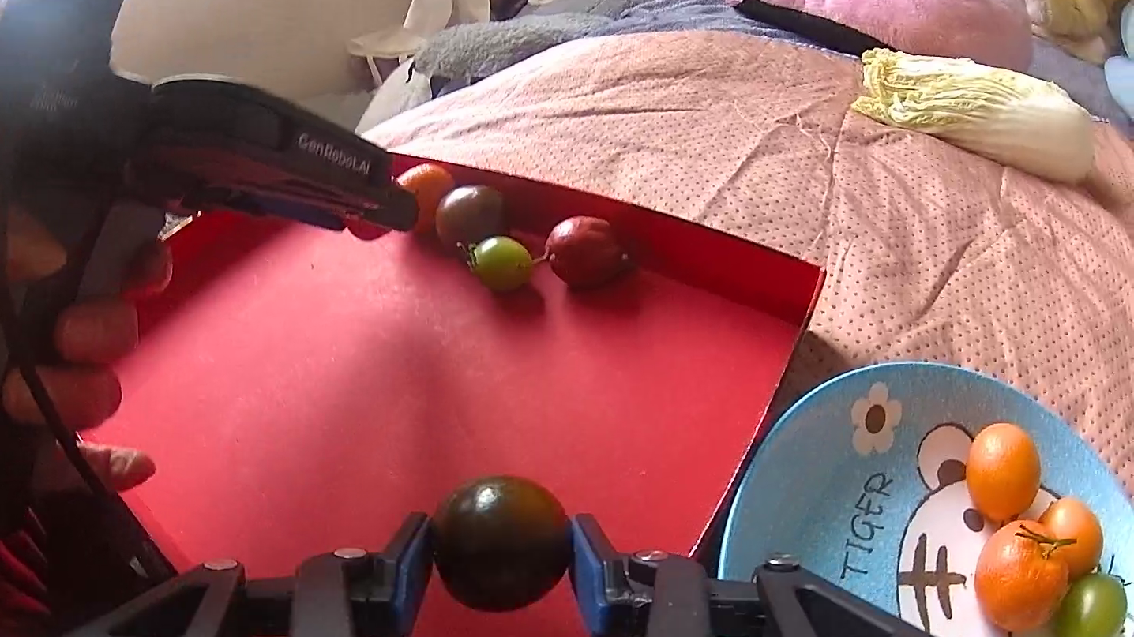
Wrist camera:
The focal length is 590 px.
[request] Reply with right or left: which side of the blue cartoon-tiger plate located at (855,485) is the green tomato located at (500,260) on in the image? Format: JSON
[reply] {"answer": "left"}
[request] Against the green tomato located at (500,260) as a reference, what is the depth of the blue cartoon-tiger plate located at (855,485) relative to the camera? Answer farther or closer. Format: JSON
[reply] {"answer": "closer"}
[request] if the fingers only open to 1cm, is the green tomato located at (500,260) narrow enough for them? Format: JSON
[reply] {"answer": false}
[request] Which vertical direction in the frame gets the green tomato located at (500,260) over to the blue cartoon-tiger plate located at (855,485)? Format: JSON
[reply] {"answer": "down"}
